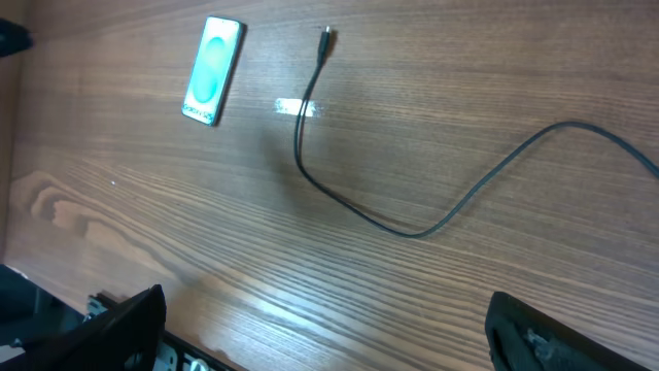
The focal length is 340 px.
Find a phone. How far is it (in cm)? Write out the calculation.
Pixel: (222, 30)
Endpoints: (198, 120), (226, 20)
Size in pixels = sqrt((226 - 198)^2 + (120 - 20)^2) = 104 px
True size: about 14.2 cm
Distance = focal length * true size / size in pixels = 340 * 14.2 / 104 = 46.4 cm
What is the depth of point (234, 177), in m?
0.450
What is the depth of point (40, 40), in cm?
70.7
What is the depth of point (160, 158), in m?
0.521
